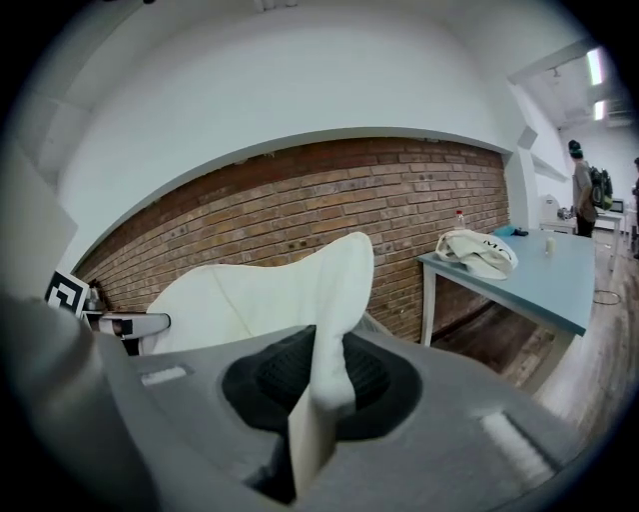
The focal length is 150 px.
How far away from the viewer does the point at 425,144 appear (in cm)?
67.9

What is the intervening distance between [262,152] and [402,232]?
81.3 cm

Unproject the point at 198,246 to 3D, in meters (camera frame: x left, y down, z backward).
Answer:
(0.679, -0.033, -0.690)

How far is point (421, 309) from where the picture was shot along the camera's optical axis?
874 millimetres

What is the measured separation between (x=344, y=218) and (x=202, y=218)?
2.457 feet

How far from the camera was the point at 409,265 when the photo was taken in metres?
0.805

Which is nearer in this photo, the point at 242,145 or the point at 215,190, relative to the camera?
the point at 242,145

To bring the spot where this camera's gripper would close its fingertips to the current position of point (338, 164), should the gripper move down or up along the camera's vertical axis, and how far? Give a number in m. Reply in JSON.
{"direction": "up", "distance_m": 0.483}

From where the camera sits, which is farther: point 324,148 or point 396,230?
point 396,230

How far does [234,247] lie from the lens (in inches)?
27.93

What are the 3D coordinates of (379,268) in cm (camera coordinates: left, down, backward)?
(-31.4, 8.7, -79.1)

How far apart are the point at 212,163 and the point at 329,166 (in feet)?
1.791

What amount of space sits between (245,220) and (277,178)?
0.844 ft

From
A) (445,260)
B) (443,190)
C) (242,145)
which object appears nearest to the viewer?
(242,145)

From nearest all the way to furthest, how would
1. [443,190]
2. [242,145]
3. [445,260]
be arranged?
[242,145] → [445,260] → [443,190]

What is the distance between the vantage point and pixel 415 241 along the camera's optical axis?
78.2 cm

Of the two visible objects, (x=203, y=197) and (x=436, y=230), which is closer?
(x=203, y=197)

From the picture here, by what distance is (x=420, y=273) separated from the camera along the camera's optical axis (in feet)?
2.695

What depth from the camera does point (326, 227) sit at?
72.9 centimetres

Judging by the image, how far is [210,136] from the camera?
18.61 inches

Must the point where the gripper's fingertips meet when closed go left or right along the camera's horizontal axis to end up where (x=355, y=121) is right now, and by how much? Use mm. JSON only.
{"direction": "right", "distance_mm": 150}

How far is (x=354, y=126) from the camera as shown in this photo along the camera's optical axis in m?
0.522

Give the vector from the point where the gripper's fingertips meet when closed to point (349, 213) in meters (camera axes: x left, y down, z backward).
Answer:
(-0.143, -0.245, -0.619)

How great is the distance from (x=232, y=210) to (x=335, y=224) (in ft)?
1.722

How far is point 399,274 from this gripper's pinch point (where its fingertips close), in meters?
0.839

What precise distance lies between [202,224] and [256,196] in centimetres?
34.0

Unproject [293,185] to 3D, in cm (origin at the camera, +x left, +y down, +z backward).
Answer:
(13.9, -31.9, -67.8)
